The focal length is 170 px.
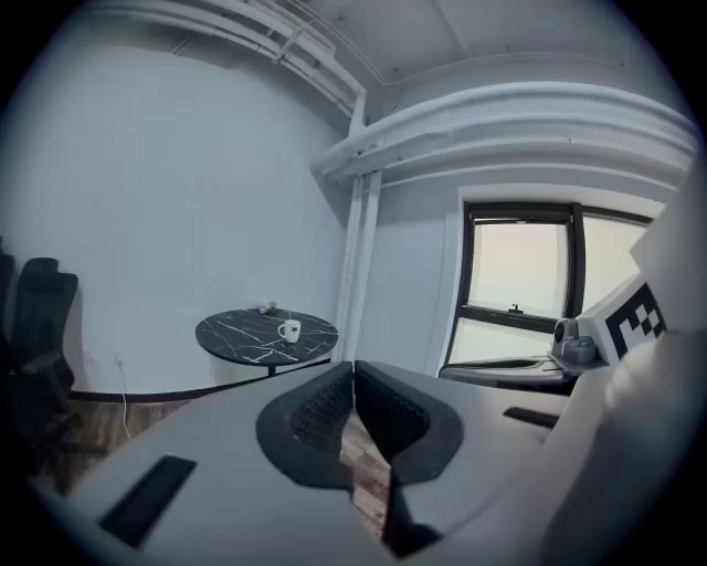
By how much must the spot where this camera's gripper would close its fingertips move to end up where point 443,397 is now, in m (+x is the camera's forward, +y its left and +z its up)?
(-0.056, -0.027, 0.008)

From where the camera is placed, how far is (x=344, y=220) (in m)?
1.897

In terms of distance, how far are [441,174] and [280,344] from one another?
67.94 inches

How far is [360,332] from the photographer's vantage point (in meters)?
1.681

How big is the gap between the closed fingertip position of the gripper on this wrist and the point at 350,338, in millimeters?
1423

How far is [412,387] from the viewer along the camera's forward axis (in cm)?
6.3

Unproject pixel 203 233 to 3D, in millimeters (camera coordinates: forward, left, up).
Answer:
(925, 1061, 346)

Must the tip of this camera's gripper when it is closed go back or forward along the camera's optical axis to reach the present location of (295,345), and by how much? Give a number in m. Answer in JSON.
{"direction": "forward", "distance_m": 0.659}

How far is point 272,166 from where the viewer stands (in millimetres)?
1197

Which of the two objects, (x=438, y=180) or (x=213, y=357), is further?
(x=438, y=180)

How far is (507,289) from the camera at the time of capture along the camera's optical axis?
3.577ft

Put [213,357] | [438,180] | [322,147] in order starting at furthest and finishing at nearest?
[322,147], [438,180], [213,357]

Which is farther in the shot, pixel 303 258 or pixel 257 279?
pixel 303 258

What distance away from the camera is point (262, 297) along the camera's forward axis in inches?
51.92

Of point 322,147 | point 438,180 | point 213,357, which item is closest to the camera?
point 213,357

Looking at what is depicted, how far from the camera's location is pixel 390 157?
114.4 centimetres

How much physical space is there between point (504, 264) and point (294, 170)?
6.703 feet

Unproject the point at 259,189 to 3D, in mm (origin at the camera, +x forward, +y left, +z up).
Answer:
(1164, 777, 766)

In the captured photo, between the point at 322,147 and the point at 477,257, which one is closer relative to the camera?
the point at 477,257

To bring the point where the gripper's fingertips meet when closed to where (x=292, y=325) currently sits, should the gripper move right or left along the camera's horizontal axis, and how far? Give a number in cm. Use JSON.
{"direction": "left", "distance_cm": 30.9}

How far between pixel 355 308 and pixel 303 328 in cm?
52.3

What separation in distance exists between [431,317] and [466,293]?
1.344 feet

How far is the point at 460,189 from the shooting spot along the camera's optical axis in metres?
1.108

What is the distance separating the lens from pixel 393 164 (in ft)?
4.438

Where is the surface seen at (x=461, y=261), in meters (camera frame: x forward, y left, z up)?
(1.180, -0.847, 0.167)

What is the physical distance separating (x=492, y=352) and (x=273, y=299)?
1.936 metres

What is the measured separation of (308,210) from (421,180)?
1.105 metres
